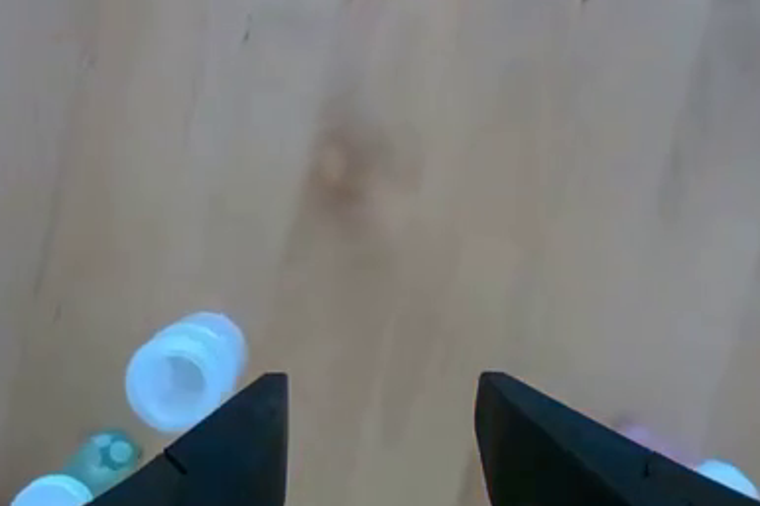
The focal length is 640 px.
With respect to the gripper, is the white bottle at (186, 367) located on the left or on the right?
left
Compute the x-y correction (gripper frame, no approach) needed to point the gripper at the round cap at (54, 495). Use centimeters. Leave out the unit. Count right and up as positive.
[-9.6, -7.4]
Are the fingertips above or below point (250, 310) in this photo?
below
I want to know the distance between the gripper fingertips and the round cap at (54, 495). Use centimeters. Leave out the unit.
14.1
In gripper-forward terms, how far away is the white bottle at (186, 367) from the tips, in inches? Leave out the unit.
3.3
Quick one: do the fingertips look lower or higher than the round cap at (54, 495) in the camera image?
higher
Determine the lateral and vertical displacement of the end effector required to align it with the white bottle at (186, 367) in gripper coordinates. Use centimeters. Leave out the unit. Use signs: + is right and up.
[-5.3, -3.4]
